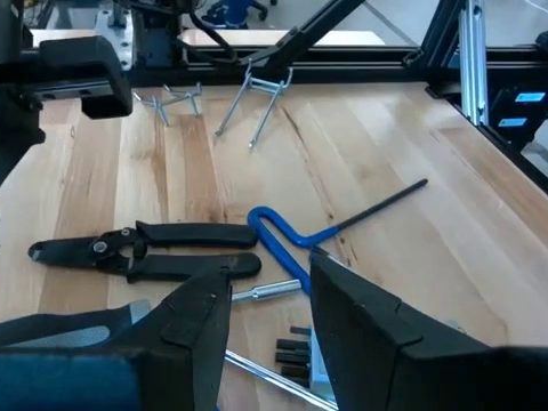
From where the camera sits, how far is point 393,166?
381 mm

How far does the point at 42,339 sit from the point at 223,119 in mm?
282

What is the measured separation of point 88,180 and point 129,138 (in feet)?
0.227

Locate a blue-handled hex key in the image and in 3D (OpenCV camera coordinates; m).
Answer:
(331,228), at (0.046, 0.019, 0.302)

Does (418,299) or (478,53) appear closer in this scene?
(418,299)

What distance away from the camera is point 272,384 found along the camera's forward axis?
21.5 cm

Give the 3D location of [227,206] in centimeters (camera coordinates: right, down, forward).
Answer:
(-4.0, 0.1, 31.2)

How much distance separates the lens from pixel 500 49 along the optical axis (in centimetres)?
59.4

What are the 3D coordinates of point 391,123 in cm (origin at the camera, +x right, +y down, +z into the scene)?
(13.3, -9.4, 43.8)

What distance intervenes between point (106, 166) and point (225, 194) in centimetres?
11.4

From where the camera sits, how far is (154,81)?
1.405ft

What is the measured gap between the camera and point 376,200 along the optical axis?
0.341 meters

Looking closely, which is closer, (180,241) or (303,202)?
(180,241)

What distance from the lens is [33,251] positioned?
0.808 feet

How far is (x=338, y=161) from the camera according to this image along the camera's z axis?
1.230 ft

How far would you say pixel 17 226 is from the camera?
10.53 inches

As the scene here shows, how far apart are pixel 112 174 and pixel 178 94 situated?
15.1cm

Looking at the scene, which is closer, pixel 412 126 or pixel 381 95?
pixel 412 126
